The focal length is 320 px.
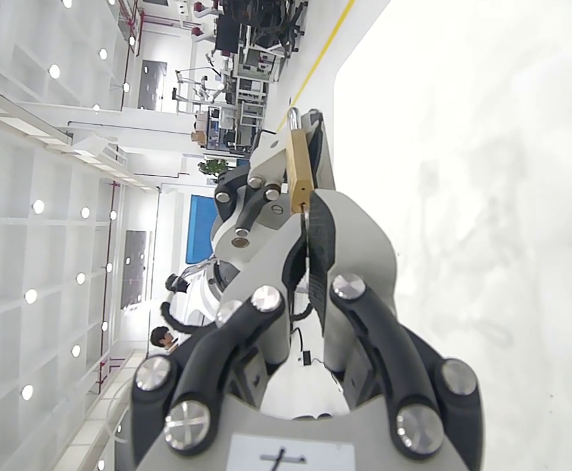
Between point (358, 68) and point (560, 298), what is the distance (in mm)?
422

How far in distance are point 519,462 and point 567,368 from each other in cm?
9.0

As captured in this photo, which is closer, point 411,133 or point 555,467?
point 555,467

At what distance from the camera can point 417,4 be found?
0.33 meters

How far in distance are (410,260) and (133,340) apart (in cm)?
697.3

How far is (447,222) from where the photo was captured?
11.66 inches

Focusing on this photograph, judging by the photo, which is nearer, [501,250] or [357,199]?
[501,250]

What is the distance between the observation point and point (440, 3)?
0.29 meters

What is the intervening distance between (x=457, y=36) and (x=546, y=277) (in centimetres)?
22.8

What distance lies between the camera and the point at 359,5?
2111 mm

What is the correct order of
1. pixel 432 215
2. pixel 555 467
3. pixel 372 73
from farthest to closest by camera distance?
pixel 372 73
pixel 432 215
pixel 555 467

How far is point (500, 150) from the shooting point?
23.4 centimetres

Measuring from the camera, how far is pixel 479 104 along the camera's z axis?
0.826 feet

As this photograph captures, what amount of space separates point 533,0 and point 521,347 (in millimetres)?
252

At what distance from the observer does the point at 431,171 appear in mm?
316

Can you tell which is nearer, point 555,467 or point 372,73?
point 555,467

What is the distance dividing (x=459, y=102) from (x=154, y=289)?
6.67 meters

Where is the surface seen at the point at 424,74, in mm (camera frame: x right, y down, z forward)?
(151, -176, 321)

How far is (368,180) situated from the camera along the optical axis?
1.495 feet

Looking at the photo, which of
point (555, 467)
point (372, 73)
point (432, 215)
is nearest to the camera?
point (555, 467)

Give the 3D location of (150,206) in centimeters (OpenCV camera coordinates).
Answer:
(-269.8, -60.8, 617.0)

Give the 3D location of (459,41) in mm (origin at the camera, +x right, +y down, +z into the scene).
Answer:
(163, -181, 269)

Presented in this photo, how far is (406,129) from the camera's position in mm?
356
